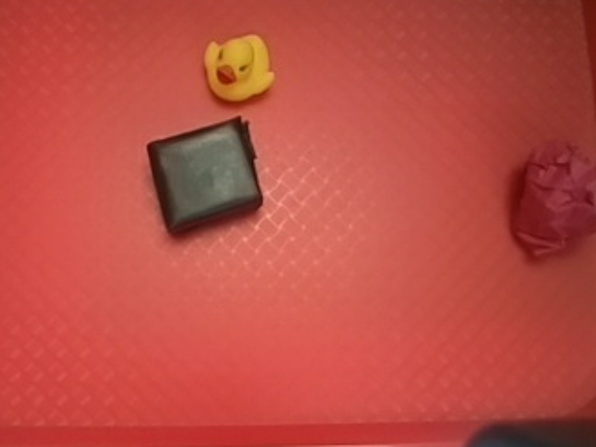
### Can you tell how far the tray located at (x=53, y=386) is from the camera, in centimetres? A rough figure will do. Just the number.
29

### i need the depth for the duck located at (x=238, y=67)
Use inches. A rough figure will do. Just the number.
11

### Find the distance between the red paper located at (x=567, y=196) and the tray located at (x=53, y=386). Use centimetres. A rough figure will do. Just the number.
26

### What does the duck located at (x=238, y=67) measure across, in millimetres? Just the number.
32

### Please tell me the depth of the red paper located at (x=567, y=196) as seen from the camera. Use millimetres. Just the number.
265

